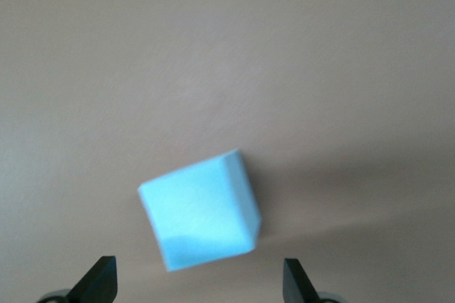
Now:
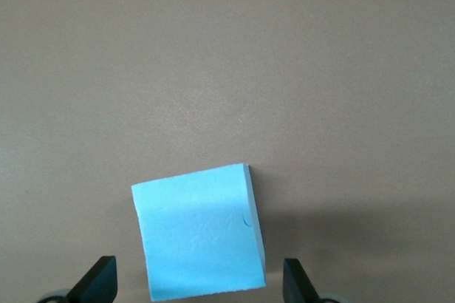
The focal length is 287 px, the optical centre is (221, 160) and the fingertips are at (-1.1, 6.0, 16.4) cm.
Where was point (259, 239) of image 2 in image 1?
[251, 212]
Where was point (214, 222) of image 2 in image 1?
[208, 205]
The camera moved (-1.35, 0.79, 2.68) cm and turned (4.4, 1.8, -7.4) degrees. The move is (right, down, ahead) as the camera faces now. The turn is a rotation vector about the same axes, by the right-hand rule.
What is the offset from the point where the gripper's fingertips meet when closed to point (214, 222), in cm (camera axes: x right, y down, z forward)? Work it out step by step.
In image 1: (208, 205)
Lens distortion: small
Without the rotation = (208, 205) rotated by (-4.4, -1.8, 7.4) degrees = (191, 225)
Shift in x = 191 - 214 = -23 px
Pixels from centre = 191 - 221 = -30 px
Depth = (focal length × move right - pixels from centre × move ahead) / shift = (287 × (-1.35) - (-30) × 2.68) / (-23) = (-387.45 - (-80.4)) / (-23) = -307.05 / (-23) = 13.3 cm
Right of the camera = (x - centre x) × depth / focal length = (214 - 221) × 13.3 / 287 = -0.3 cm
Down from the camera = (y - centre y) × depth / focal length = (222 - 160) × 13.3 / 287 = 2.9 cm
From the fingertips = (right, down, depth) - fingertips = (-0.3, 2.9, 13.3) - (-1.1, 6.0, 16.4) = (0.8, -3.1, -3.1) cm
If I closed now, would that point be between the fingertips? no
